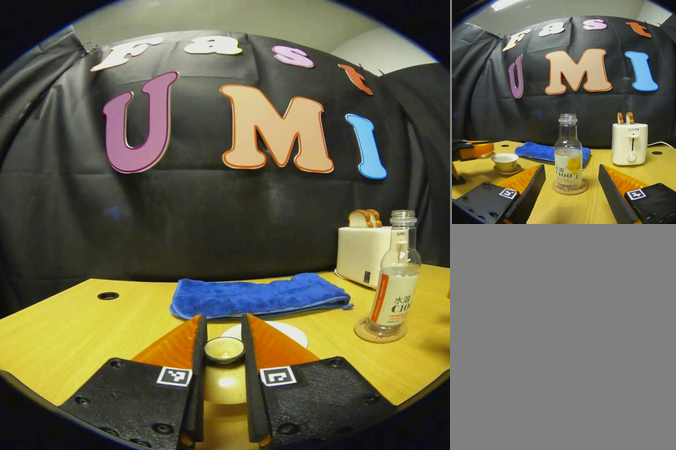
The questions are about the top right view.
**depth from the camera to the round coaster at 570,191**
Roughly 20.3cm.

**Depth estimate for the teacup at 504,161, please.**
Roughly 26.5cm.

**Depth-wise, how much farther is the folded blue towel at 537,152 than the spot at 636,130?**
Roughly 14.6cm.

